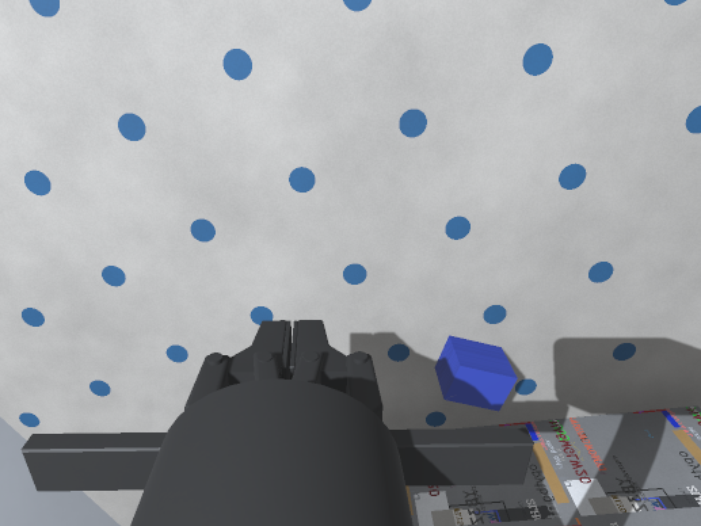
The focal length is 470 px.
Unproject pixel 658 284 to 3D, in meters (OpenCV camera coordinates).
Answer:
(0.149, 0.010, 0.236)

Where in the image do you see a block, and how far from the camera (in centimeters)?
(475, 373), 22.6 centimeters

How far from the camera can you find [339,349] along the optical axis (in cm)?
24.8

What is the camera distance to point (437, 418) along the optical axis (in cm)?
27.2

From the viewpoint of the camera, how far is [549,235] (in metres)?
0.222

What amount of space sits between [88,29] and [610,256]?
246 mm

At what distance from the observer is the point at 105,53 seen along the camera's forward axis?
0.596 ft

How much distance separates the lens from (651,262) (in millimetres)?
230

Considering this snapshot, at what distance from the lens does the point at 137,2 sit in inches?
6.87

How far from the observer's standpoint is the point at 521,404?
10.57 inches

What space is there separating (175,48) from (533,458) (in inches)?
10.18

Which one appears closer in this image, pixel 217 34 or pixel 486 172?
pixel 217 34

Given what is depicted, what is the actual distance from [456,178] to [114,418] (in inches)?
9.08

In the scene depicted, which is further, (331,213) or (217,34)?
(331,213)

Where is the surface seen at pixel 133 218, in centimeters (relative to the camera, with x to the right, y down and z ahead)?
(-10.0, -2.0, 21.3)

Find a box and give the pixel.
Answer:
(602, 511)

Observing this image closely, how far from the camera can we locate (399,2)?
0.178m
